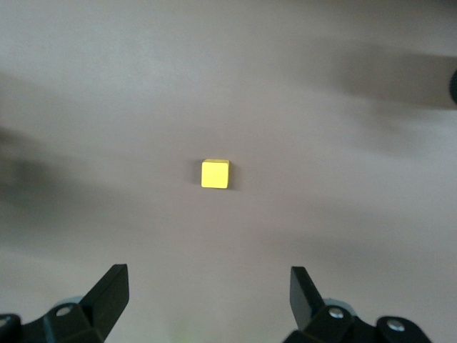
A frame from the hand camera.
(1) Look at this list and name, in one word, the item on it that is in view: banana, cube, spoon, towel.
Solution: Cube
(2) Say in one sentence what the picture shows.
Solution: A robot gripper's two black fingers frame a yellow block resting on a light grey surface.
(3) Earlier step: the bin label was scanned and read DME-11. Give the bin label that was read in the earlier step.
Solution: DME-11
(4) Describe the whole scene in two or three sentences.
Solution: A small yellow block sits alone near the middle of a plain, pale grey surface with soft shadows across it. Two black gripper fingers reach in from the bottom corners, and part of a dark object shows at the right edge.
(5) In this picture, how far from the camera is the block @ 215,174 in meters?
Solution: About 0.530 m.
(6) gripper axis vs the block @ 215,174: inside 0.04 m?
Solution: Yep.
